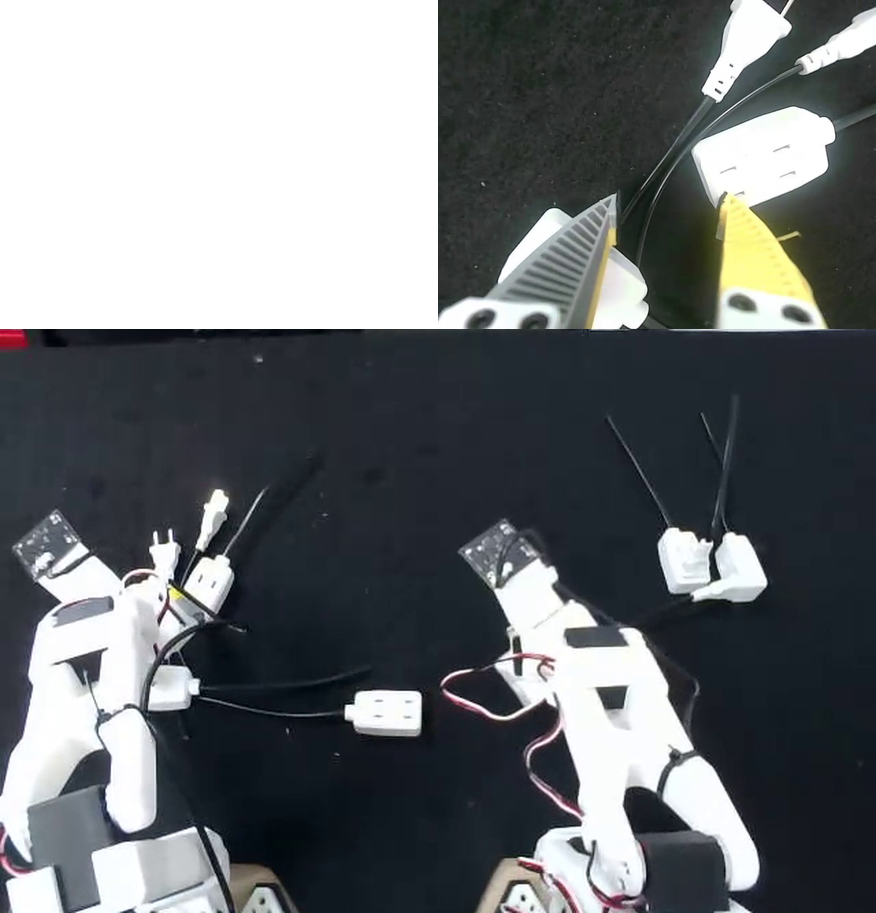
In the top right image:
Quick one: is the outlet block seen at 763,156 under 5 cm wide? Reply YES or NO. YES.
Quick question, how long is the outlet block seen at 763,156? 5.9 cm.
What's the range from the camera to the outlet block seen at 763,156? 11.9 cm.
